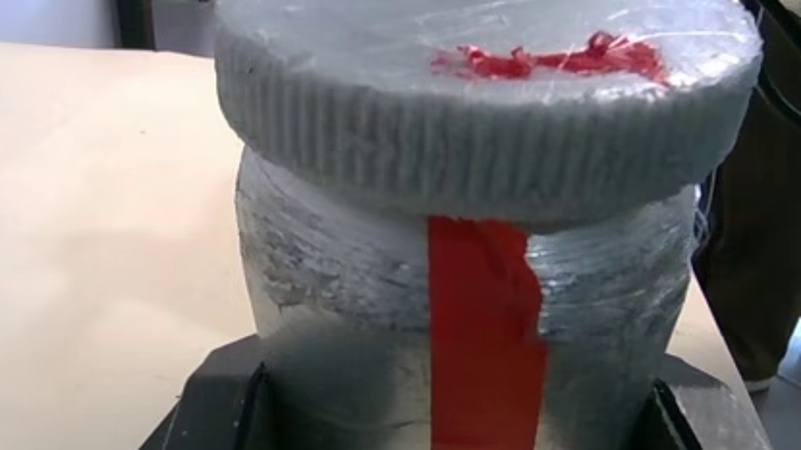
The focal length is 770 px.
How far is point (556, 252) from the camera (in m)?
0.060
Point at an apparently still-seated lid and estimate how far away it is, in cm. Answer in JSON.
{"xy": [429, 72], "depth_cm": 5.7}
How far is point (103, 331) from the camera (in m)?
0.326
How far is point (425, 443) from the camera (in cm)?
6.8
